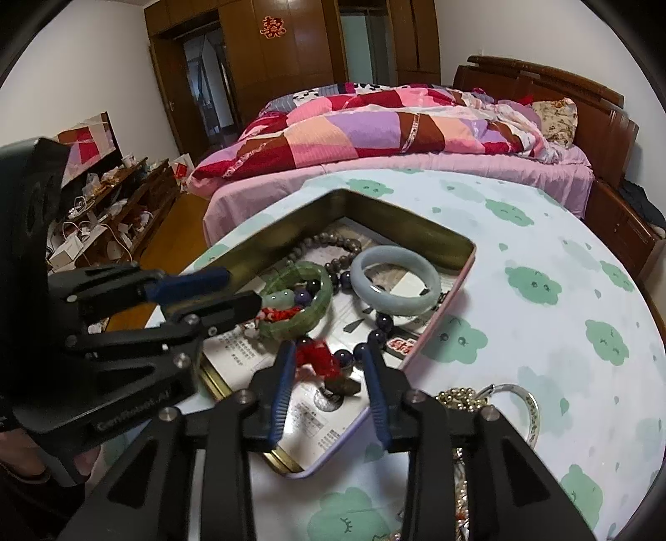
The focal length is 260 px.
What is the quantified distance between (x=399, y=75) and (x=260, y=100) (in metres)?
1.72

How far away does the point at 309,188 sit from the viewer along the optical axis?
1.074ft

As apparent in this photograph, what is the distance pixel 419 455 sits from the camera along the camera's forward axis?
0.175ft

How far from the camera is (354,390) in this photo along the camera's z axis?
0.477 ft

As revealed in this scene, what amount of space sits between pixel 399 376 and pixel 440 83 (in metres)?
3.78

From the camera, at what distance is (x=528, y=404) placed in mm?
118

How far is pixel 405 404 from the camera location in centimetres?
7.5

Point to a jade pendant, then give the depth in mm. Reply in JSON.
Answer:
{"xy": [279, 299], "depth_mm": 185}

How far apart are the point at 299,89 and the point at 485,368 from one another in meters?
3.31

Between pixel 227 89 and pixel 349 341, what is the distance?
509.0 cm

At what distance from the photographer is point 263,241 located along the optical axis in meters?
0.21

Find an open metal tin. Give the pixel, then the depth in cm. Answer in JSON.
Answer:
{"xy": [416, 221], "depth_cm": 20.1}

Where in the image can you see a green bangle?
[300,271]

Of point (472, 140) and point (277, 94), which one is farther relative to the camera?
point (277, 94)

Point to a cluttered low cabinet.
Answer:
(104, 208)

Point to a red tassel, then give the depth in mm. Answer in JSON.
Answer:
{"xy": [316, 356], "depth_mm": 142}

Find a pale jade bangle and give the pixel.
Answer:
[396,304]

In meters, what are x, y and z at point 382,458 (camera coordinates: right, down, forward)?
(0.033, 0.100, 0.119)

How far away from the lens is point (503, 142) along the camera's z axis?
30.27 inches

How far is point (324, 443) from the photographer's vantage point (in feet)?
0.42

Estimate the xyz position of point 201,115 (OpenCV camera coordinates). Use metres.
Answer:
(-1.922, -2.617, 2.979)

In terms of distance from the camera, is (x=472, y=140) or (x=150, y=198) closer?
(x=472, y=140)

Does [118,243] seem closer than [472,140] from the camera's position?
No
